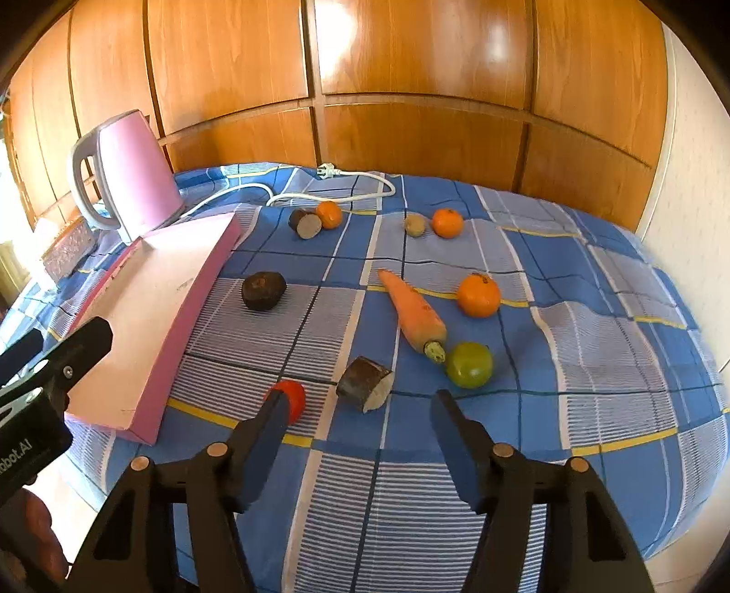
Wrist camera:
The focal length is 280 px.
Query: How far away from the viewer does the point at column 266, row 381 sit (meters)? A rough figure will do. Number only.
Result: 0.19
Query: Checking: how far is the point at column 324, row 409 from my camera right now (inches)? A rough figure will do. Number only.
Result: 7
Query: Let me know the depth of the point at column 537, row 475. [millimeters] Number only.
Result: 59
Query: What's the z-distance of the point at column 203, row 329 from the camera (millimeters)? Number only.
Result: 225
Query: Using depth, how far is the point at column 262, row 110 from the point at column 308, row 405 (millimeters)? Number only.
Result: 527
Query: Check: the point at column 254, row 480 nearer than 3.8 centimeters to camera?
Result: no
